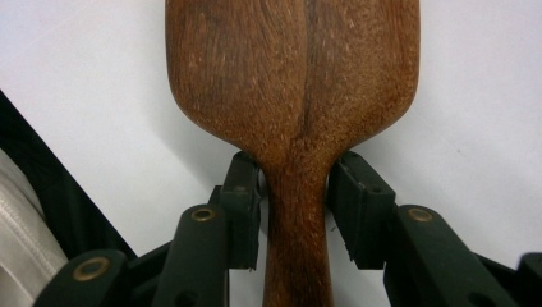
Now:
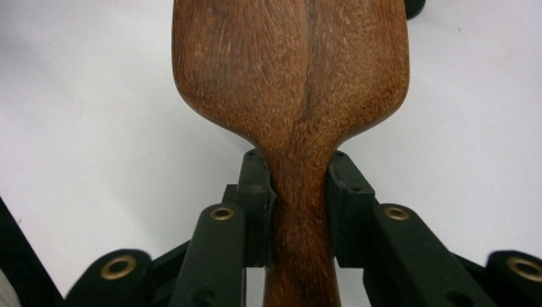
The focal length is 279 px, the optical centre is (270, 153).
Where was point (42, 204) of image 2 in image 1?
[17, 54]
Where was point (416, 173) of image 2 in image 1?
[529, 27]
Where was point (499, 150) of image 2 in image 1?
out of view
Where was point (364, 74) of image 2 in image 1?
moved
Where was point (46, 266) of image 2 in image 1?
[35, 129]
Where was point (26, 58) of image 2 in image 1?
out of view
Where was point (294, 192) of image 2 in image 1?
moved
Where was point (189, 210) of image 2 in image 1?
hidden
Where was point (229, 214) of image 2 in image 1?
on the gripper
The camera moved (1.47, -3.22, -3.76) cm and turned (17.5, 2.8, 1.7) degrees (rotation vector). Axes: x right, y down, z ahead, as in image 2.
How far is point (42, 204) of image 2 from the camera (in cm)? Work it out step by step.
Same point in image 1: (17, 54)
Lens distortion: small
With the camera's turn undone = (17, 54) rotated by (-17.5, -2.8, -1.7) degrees = (5, 148)
Disparity in y = 148 − 204 = -56 px
Pixels from centre = 148 − 153 = -5 px
Depth = (focal length × move down − pixels from centre × move ahead) ÷ disparity = (279 × (-3.22) − (-5) × (-3.76)) ÷ (-56) = (-898.38 − 18.8) ÷ (-56) = -917.18 ÷ (-56) = 16.4 cm
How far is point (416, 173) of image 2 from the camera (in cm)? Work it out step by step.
Same point in image 1: (529, 27)
Lens distortion: small
With the camera's turn undone = (529, 27) rotated by (-17.5, -2.8, -1.7) degrees = (483, 116)
Disparity in x = 483 − 416 = 67 px
Pixels from centre = 483 − 270 = 213 px
Depth = (focal length × move right − pixels from centre × move ahead) ÷ disparity = (279 × 1.47 − 213 × (-3.76)) ÷ 67 = (410.13 − (-800.88)) ÷ 67 = 1211.01 ÷ 67 = 18.1 cm
